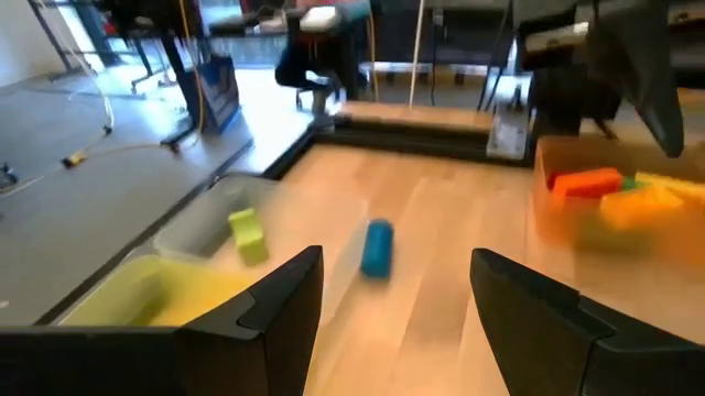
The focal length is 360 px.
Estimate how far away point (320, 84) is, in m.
2.646
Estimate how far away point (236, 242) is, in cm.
42.5
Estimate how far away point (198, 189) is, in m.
2.132
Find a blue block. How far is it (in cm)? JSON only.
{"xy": [376, 246], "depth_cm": 36.4}
